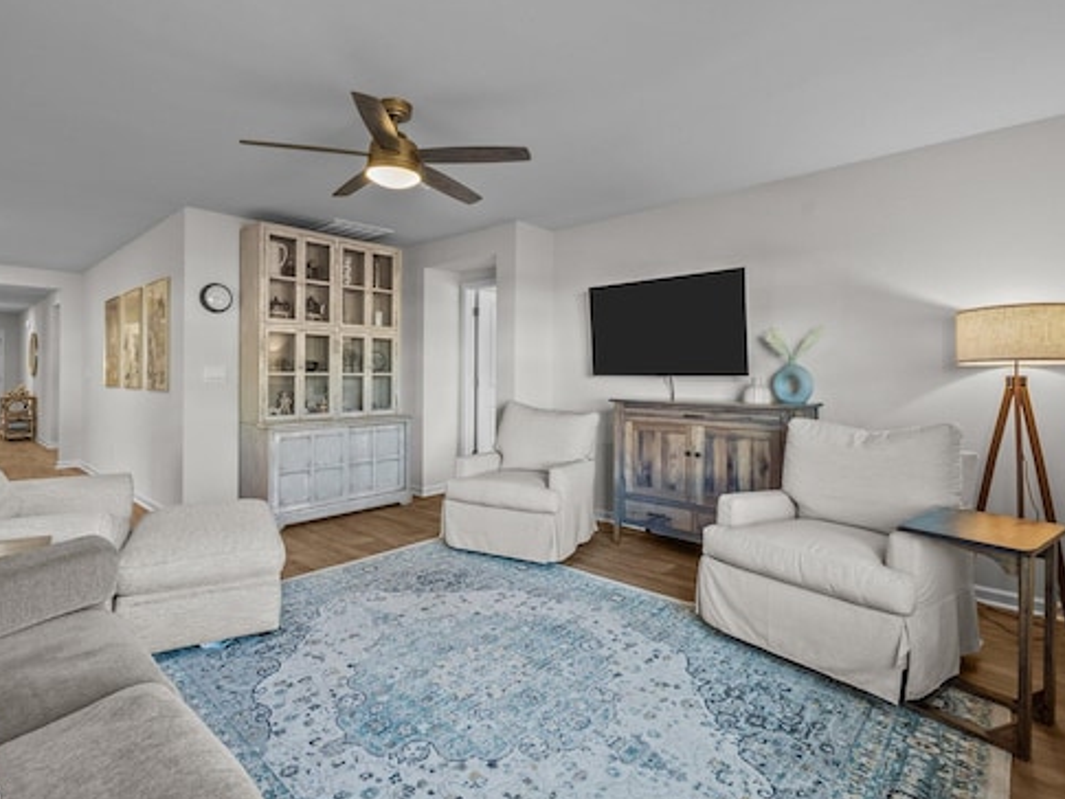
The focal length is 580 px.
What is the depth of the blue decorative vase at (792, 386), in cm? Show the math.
Edges: (769, 383), (814, 383)
Real span ~ 27.3 cm
Span in pixels = 814 - 769 = 45 px
Distance from the camera = focal length * real span / span in pixels = 580 * 27.3 / 45 = 351.9 cm
